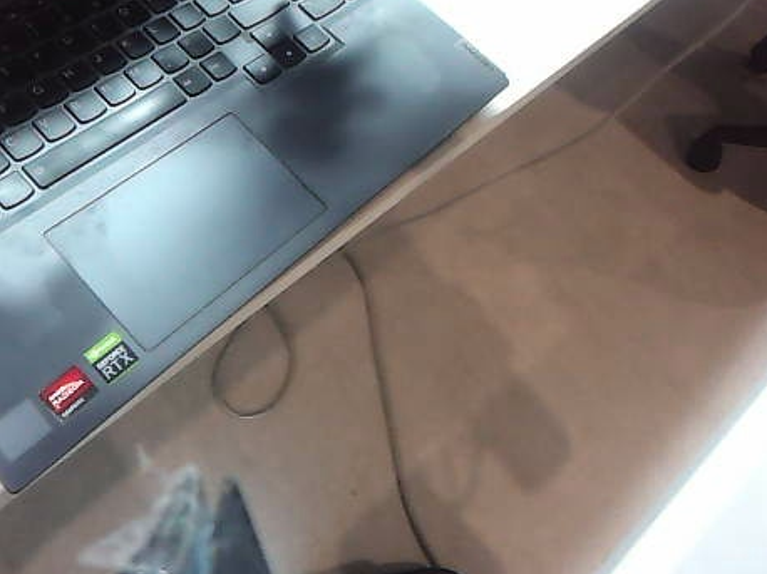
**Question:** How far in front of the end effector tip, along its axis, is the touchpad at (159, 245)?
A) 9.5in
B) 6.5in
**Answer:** A) 9.5in

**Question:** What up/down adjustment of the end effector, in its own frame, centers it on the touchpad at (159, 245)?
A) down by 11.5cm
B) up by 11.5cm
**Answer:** A) down by 11.5cm

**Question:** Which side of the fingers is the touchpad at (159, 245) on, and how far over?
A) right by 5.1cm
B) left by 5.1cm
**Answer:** B) left by 5.1cm

